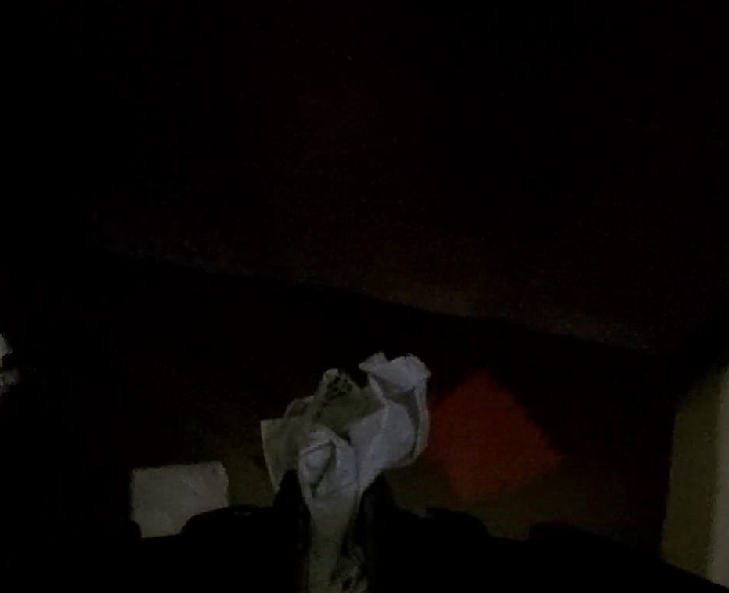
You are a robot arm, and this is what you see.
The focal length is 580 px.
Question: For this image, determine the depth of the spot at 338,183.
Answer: About 27.4 cm

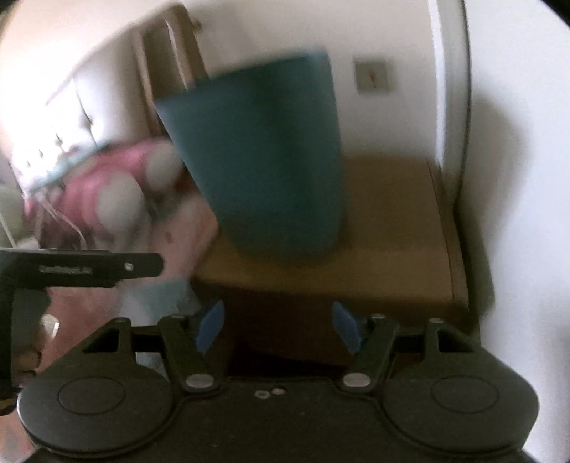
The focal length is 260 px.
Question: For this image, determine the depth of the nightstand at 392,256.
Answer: About 37.5 cm

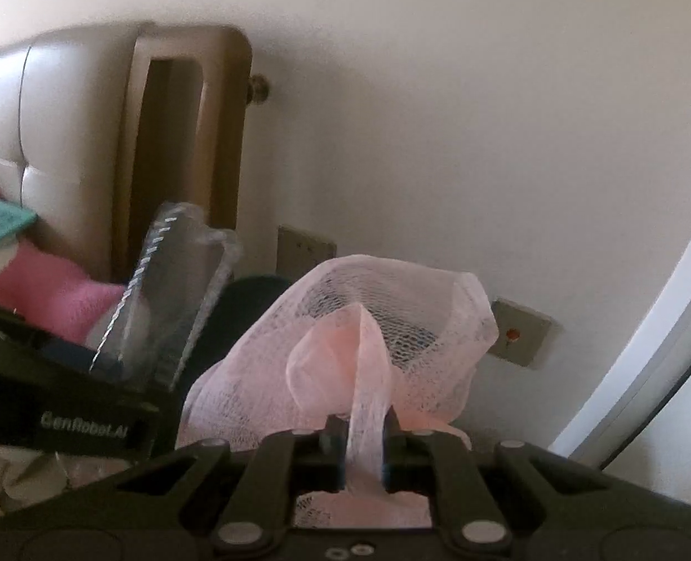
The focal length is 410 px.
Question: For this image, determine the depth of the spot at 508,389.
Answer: About 50.6 cm

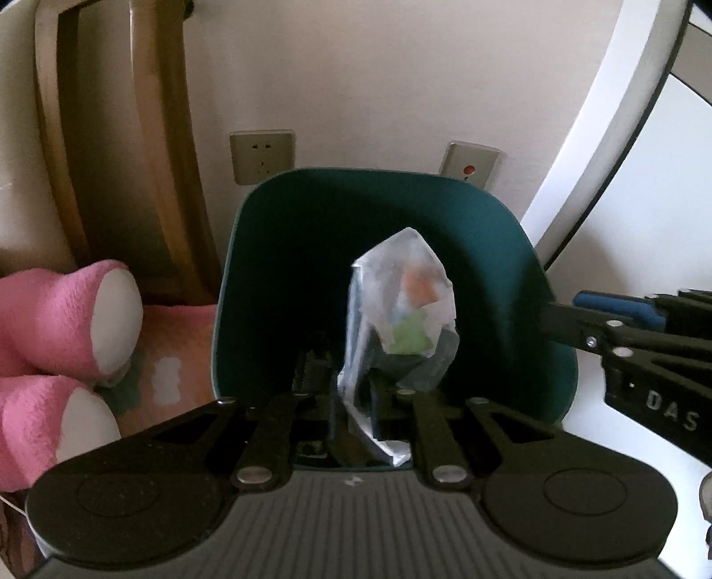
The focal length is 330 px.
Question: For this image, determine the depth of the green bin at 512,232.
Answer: About 24.5 cm

